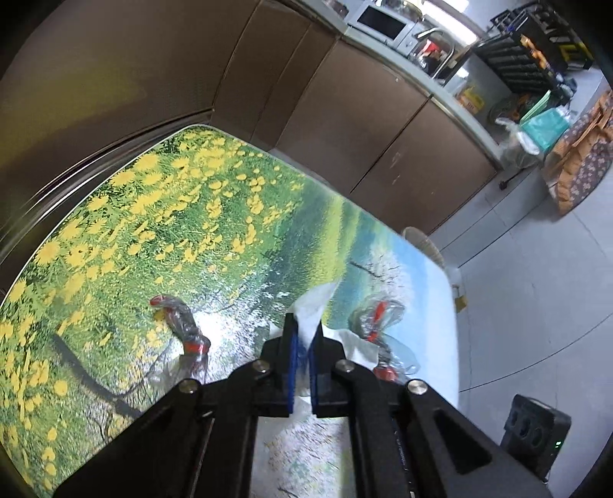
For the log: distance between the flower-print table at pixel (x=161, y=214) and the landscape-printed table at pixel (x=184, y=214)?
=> 2.6 centimeters
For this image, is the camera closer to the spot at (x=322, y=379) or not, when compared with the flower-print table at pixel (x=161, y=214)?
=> Yes
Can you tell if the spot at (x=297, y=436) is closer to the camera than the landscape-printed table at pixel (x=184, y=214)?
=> Yes
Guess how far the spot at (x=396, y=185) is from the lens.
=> 98.9 centimeters
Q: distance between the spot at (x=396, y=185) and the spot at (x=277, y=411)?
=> 109.2 centimeters
